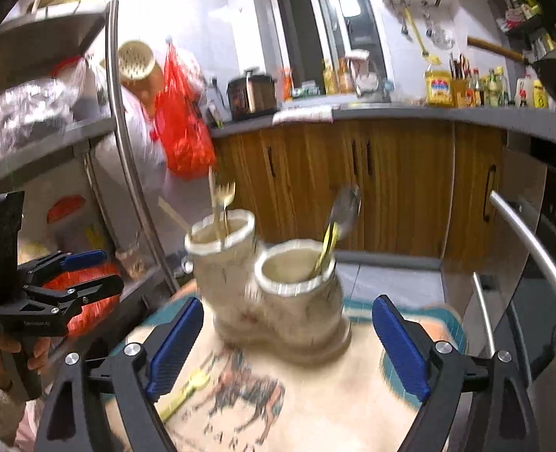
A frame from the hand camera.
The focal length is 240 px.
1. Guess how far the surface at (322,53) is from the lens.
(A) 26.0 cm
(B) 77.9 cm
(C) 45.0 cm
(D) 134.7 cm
D
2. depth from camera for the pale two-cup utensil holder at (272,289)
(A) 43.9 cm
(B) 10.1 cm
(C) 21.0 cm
C
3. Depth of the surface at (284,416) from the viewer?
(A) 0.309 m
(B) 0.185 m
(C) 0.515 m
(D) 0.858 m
B
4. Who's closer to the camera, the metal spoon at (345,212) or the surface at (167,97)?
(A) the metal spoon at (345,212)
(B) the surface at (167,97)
A
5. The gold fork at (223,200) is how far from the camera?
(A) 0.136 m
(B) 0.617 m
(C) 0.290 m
C
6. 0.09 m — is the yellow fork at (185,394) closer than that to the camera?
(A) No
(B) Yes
A
